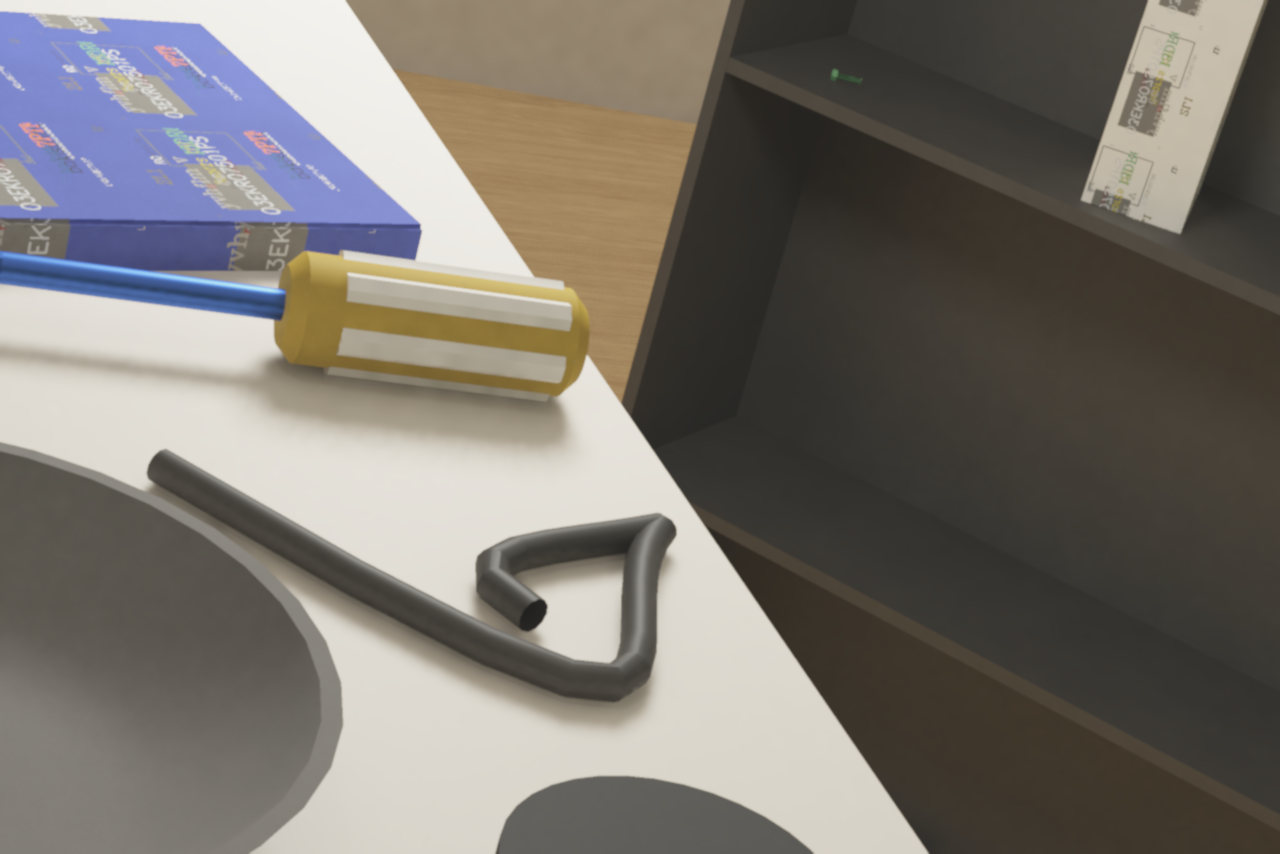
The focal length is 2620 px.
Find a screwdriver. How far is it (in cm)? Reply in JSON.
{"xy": [372, 317], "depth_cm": 49.2}
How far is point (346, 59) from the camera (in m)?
0.68
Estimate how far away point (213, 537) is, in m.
0.39
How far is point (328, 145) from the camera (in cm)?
58.6
